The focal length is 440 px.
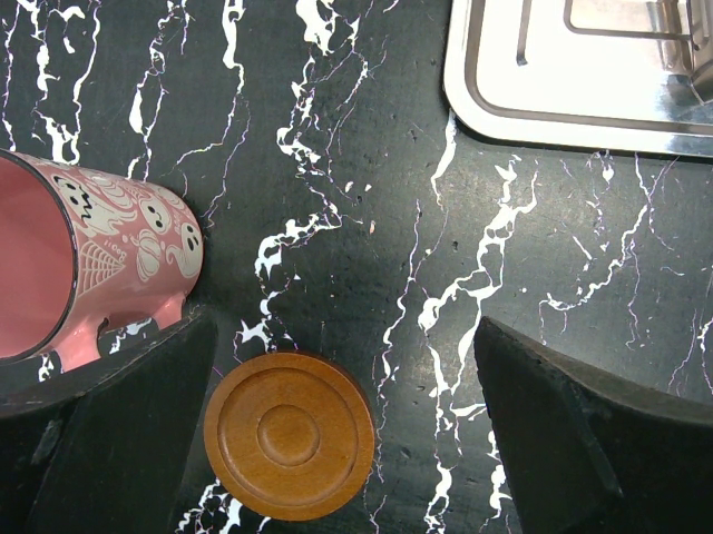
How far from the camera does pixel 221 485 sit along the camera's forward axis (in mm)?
291

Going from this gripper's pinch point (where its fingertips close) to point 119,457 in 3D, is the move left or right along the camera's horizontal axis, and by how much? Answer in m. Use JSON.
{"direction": "left", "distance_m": 0.044}

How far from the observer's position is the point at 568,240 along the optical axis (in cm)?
25.5

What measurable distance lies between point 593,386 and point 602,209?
0.20 meters

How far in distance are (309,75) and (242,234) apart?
0.11 meters

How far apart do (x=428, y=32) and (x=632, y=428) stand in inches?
9.84

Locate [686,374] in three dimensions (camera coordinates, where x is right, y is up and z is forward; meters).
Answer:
(0.198, -0.061, 0.253)

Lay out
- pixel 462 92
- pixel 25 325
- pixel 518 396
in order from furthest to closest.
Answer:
pixel 462 92 > pixel 25 325 > pixel 518 396

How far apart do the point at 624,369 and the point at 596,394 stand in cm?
21.4

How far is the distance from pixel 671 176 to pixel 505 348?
20.3 cm

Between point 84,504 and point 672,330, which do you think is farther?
point 672,330

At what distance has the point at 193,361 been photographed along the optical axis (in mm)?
127

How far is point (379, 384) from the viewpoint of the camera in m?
0.27

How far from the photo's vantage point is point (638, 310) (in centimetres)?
25.3

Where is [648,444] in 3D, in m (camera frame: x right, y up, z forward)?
(0.045, -0.026, 0.064)

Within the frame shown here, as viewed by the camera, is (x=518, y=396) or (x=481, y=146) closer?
(x=518, y=396)

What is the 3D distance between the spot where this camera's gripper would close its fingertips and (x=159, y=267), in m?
0.12

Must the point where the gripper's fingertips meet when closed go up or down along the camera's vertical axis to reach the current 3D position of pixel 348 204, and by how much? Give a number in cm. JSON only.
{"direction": "up", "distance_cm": 5.9}

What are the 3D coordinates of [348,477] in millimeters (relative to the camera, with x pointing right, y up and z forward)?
(0, -129, 269)

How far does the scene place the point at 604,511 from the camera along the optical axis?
2.99 inches

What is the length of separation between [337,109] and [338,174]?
3.9cm

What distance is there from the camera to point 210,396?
28.6 centimetres

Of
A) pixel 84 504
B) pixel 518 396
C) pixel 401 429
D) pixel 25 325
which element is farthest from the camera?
pixel 401 429

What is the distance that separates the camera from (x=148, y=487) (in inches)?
3.92

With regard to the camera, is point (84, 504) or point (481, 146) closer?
point (84, 504)

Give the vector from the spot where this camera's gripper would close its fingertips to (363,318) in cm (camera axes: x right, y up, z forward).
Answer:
(1.1, -1.1, 12.3)

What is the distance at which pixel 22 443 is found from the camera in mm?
61
